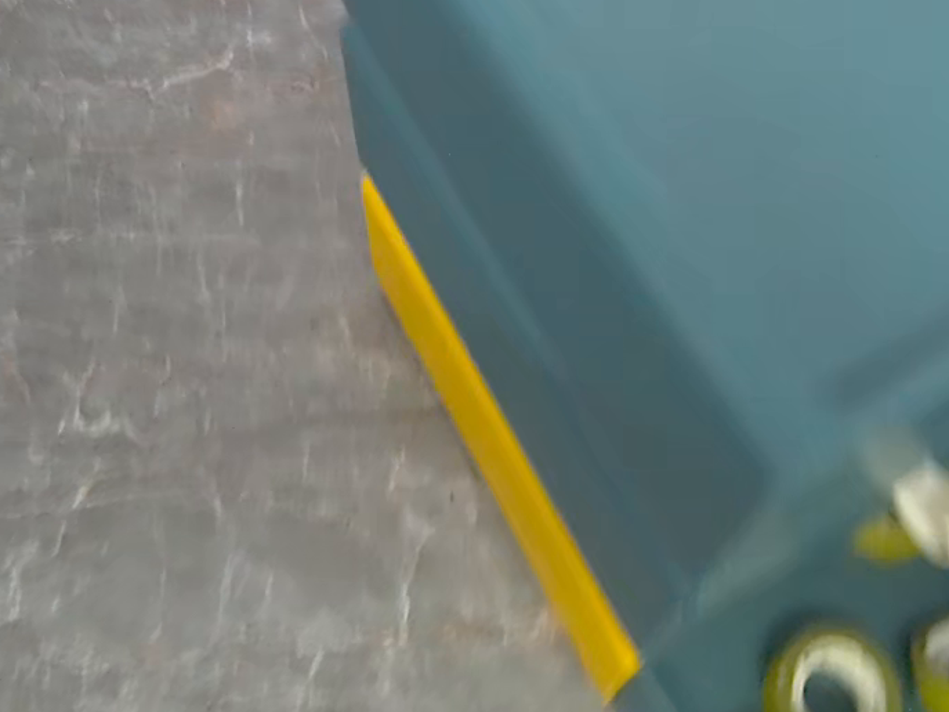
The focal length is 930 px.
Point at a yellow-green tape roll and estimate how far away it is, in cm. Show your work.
Position in the image: (833, 654)
Opposite edges: (764, 693), (899, 681)
Apparent size = √((899 - 764)² + (693 - 681)²) = 136 px
Physical size ≈ 5.2 cm
Depth = focal length × physical size / apparent size = 930 × 5.2 / 136 = 35.6 cm
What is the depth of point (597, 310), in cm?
20.0
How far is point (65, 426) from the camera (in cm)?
38.4
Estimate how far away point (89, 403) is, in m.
0.390
